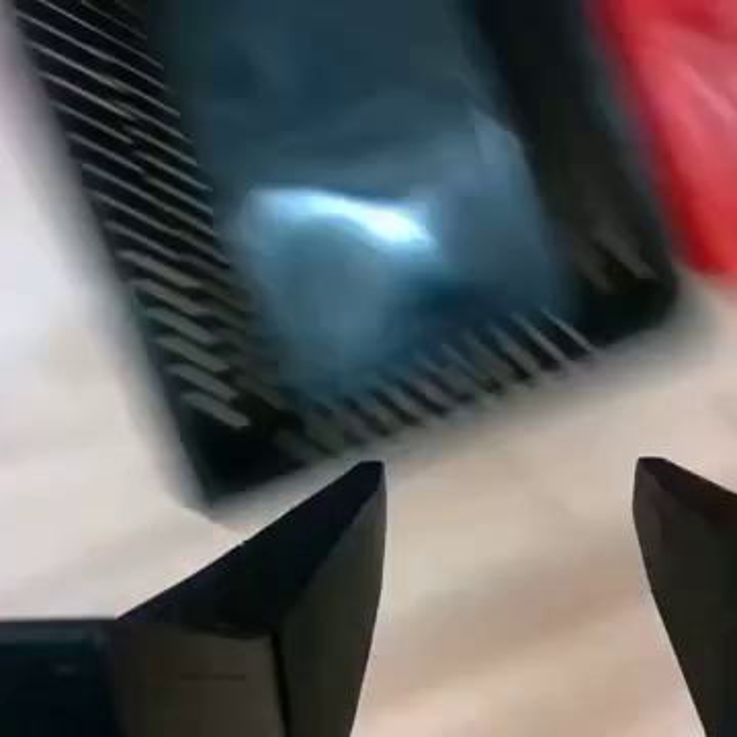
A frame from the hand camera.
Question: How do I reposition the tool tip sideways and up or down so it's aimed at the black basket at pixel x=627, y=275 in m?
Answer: 0.052 m right, 0.009 m up

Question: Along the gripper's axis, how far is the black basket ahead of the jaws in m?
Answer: Roughly 0.133 m

